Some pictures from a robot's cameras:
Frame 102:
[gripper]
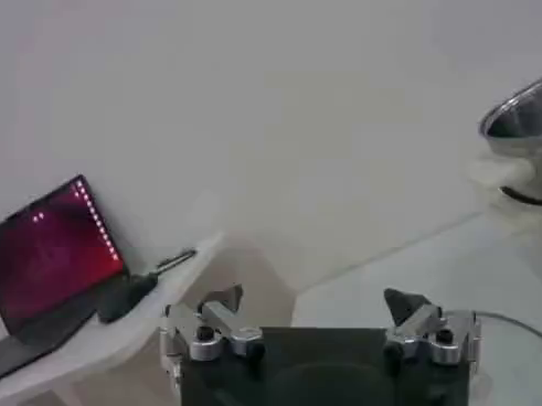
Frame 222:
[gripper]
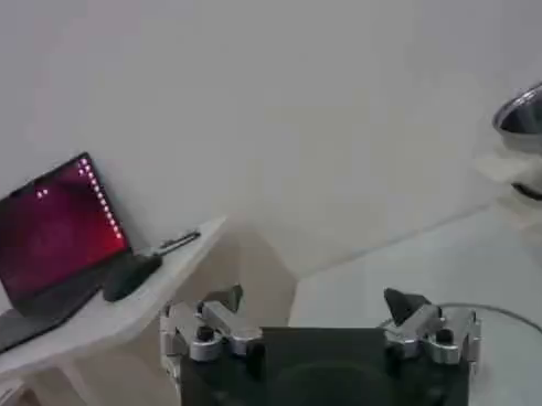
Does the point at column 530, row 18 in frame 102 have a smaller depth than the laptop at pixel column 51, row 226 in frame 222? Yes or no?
Yes.

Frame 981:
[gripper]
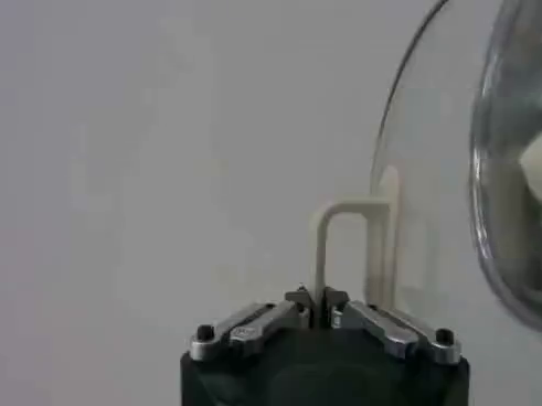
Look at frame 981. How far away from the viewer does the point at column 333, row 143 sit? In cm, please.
Approx. 52.0 centimetres.

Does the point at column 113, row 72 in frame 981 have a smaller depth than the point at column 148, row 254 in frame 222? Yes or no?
Yes.

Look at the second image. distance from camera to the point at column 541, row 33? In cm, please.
Approx. 55.5 centimetres.

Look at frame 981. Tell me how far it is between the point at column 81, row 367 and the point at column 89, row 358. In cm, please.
Approx. 2.2 centimetres.

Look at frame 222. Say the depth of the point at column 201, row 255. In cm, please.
Approx. 62.9 centimetres.

